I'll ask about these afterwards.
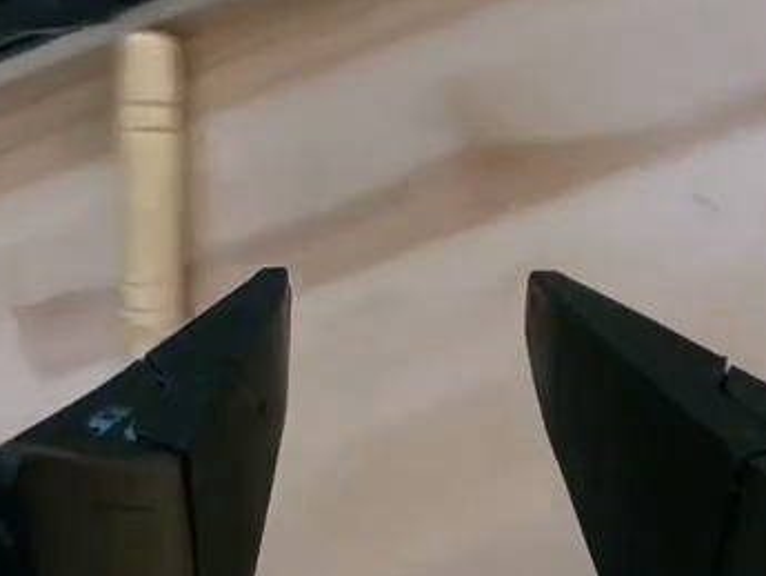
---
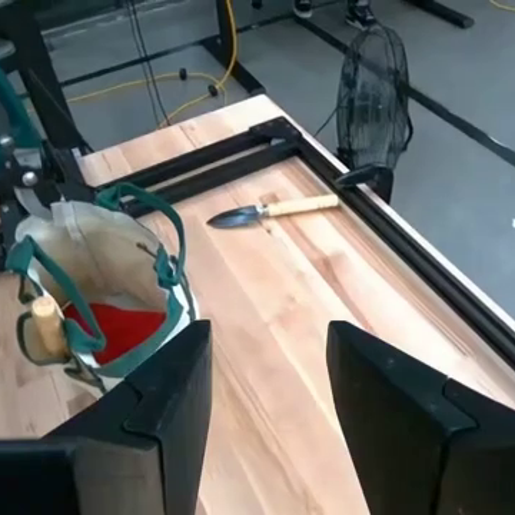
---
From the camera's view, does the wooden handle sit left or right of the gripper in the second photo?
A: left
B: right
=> A
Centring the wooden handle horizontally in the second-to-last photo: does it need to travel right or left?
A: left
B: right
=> B
